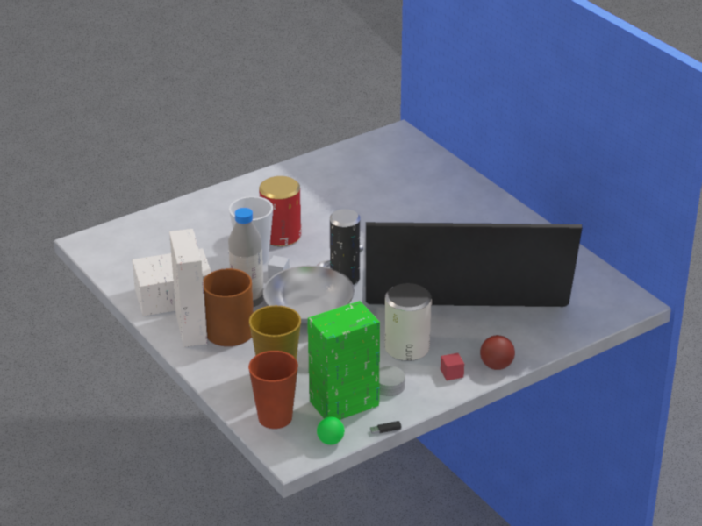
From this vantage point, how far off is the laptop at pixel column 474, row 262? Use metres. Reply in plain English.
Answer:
The laptop at pixel column 474, row 262 sits 2.66 meters from the camera.
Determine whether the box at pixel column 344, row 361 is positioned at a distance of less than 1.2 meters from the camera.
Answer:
No.
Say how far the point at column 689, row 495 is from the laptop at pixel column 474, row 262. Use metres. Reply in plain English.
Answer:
Between the point at column 689, row 495 and the laptop at pixel column 474, row 262, the distance is 1.15 meters.
